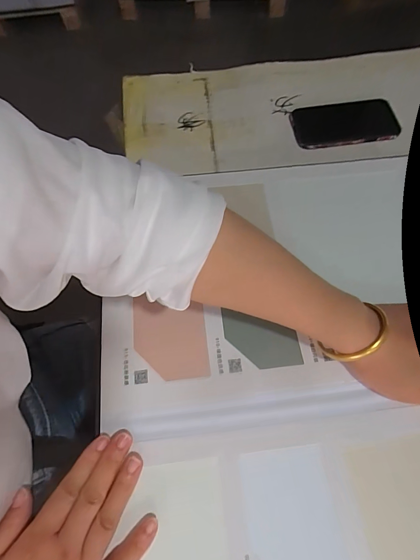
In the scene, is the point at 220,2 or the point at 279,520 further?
the point at 220,2

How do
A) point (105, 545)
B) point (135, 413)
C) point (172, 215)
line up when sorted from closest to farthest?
point (172, 215) < point (105, 545) < point (135, 413)

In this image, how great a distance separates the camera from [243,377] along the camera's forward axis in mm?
312

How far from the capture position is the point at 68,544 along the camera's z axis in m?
0.239

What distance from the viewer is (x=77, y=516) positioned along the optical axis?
0.818ft

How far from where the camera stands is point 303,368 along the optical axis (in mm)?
315

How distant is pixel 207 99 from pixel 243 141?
0.318 ft

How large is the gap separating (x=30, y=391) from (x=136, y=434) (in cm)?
13.6

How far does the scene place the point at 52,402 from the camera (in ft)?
1.219

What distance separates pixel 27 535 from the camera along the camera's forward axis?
9.29 inches

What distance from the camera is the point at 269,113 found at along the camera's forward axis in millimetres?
514

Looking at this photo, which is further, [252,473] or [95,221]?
[252,473]

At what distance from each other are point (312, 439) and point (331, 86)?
49.6 cm

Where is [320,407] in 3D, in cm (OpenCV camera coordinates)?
(9.8, 11.2, 30.0)

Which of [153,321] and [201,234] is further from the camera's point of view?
[153,321]

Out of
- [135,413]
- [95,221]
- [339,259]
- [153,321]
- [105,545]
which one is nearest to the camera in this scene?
[95,221]

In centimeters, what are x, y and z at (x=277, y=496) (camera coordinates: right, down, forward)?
(5.4, 17.3, 27.1)

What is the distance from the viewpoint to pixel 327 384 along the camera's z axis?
0.309 m

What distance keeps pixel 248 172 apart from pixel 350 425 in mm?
295

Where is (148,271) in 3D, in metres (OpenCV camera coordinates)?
(-0.039, -0.005, 0.215)

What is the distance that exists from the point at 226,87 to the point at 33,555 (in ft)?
1.938

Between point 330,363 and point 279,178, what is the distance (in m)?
0.222

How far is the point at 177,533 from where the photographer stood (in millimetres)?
263
